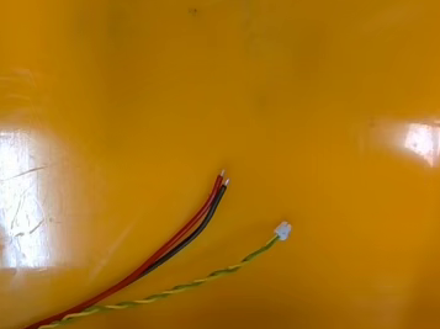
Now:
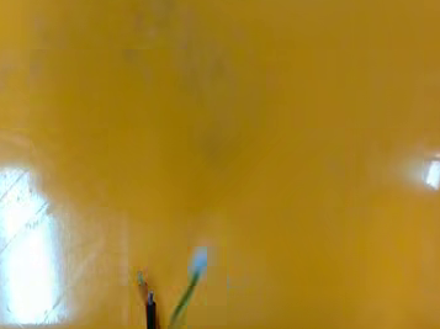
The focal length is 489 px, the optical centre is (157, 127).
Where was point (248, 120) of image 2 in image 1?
[272, 69]
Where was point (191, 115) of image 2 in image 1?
[222, 64]
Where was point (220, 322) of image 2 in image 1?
[240, 250]
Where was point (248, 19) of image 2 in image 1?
out of view
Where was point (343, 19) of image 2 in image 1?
out of view
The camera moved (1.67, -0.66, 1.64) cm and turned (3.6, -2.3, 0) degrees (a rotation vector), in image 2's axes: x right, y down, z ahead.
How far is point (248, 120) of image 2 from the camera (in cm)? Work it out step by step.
In image 1: (272, 69)
Lens distortion: small
With the camera's turn undone = (272, 69) rotated by (-3.6, 2.3, 0) degrees = (292, 100)
Shift in x = 292 - 248 = 44 px
Pixels from centre = 292 - 157 = 135 px
Depth = (focal length * move right - pixels from centre * move ahead) / shift = (489 * 1.67 - 135 * 1.64) / 44 = (816.63 - 221.4) / 44 = 595.23 / 44 = 13.5 cm
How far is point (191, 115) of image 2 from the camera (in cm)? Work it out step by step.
In image 1: (222, 64)
Lens distortion: small
With the camera's turn undone = (222, 64) rotated by (-3.6, 2.3, 0) degrees = (242, 95)
Shift in x = 242 - 191 = 51 px
Pixels from centre = 242 - 157 = 85 px
Depth = (focal length * move right - pixels from centre * move ahead) / shift = (489 * 1.67 - 85 * 1.64) / 51 = (816.63 - 139.4) / 51 = 677.23 / 51 = 13.3 cm
